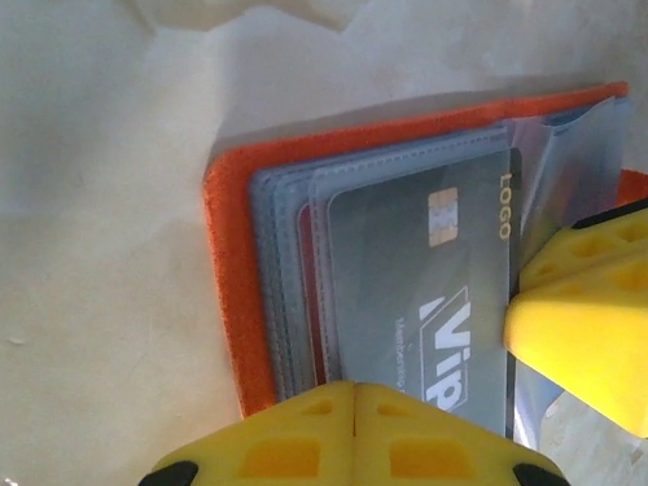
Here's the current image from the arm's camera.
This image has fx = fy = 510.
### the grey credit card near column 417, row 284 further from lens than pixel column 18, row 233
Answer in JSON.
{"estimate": true}

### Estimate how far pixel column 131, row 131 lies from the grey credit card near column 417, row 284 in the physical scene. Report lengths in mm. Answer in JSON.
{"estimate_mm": 59}

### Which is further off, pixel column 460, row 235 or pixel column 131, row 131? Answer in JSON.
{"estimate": "pixel column 460, row 235"}

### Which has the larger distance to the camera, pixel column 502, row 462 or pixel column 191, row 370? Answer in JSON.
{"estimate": "pixel column 191, row 370"}

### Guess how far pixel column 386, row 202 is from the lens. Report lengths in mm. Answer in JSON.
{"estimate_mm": 92}

